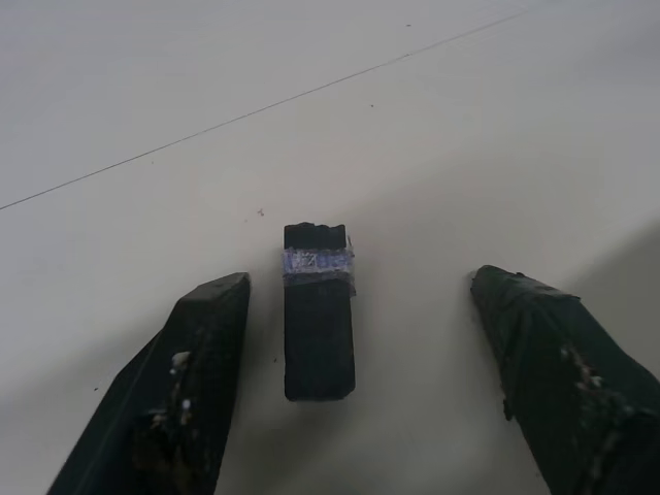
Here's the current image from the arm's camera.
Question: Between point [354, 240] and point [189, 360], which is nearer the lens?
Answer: Point [189, 360] is nearer.

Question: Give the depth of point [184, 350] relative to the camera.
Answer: It's about 2.6 inches away.

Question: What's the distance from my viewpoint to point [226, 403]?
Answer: Maybe 3.3 inches.

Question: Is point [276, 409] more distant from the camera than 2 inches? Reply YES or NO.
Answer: YES

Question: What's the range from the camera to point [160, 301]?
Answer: About 4.2 inches.

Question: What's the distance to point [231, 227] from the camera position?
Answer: 4.6 inches or so.

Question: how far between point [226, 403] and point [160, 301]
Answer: Around 1.4 inches.

